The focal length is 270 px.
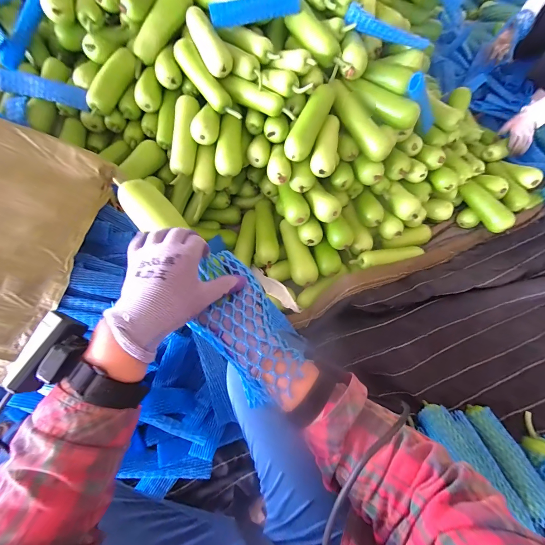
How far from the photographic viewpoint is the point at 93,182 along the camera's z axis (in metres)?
0.658

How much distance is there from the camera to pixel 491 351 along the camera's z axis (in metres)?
0.752

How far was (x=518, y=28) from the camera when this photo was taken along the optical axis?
1.059 m

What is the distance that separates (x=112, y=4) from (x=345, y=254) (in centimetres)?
93.0

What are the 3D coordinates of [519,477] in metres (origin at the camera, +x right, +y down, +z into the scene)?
(0.537, 0.446, 0.595)

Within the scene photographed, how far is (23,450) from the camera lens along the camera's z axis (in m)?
0.223

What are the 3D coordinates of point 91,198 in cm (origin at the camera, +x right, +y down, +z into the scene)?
(-43.3, -17.7, 65.5)

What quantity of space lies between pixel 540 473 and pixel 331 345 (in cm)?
51.7

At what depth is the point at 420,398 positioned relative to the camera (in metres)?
0.722

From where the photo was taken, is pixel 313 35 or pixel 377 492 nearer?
pixel 377 492

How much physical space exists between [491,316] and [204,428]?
84.9 centimetres

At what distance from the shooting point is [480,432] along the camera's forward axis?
2.140 ft

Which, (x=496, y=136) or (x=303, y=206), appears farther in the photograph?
(x=496, y=136)

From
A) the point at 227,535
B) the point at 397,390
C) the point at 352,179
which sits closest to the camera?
the point at 227,535

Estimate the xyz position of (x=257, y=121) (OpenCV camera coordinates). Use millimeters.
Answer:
(-42, -423, 771)

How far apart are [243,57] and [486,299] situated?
3.147 ft

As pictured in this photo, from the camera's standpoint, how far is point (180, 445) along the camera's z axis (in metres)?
0.629

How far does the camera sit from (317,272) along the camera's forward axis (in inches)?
31.13

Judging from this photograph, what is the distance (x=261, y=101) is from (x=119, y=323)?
0.714 metres

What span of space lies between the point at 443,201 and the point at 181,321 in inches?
35.81

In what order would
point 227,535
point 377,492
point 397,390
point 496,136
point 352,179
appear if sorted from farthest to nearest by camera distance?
point 496,136, point 352,179, point 397,390, point 227,535, point 377,492

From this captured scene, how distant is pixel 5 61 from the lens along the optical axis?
72.1cm
